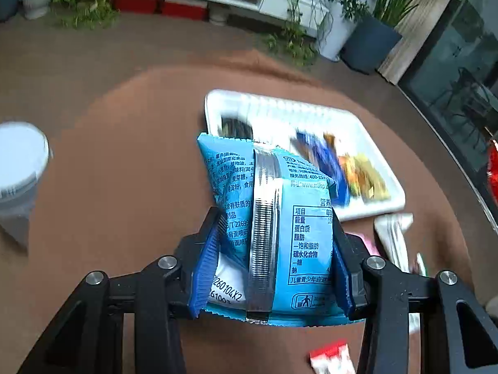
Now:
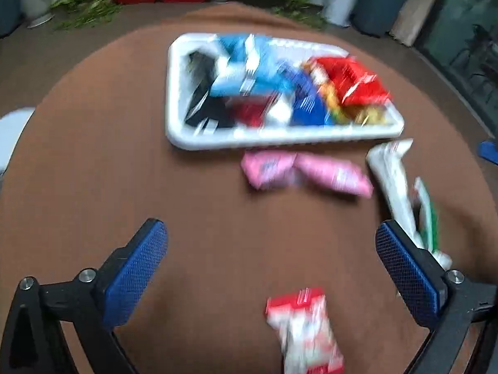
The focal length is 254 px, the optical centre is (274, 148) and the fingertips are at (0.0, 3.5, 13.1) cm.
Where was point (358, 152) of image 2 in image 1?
[367, 221]
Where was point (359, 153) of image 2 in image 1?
[369, 222]
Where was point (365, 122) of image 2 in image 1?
[372, 194]
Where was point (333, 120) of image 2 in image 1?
[350, 195]
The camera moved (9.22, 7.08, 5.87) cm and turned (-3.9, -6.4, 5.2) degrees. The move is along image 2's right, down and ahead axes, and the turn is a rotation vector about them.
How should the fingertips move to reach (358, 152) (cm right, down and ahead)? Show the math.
Match in image 1: (367, 221)
Lens distortion: too large to triangulate
Depth by eye: about 32.3 cm
Right of the camera: about 11.1 cm
Down from the camera: about 0.6 cm
Offset = (right, down, depth) - fingertips = (11.1, 0.6, 32.3) - (0.0, 3.5, 13.1) = (11.1, -2.9, 19.2) cm
Between the fingers? no
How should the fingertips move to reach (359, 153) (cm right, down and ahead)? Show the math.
Match in image 1: (369, 222)
Lens distortion: too large to triangulate
Depth by eye: about 32.2 cm
Right of the camera: about 11.3 cm
Down from the camera: about 0.7 cm
Offset = (right, down, depth) - fingertips = (11.3, 0.7, 32.2) - (0.0, 3.5, 13.1) = (11.3, -2.8, 19.1) cm
Between the fingers? no
